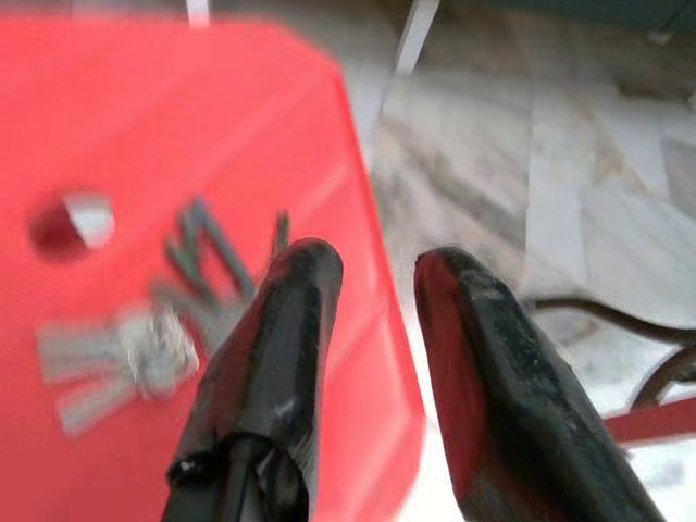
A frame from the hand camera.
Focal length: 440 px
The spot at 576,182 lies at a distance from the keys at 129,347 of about 0.930m.
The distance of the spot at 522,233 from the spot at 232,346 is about 0.817m.
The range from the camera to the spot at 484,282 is 0.074m.
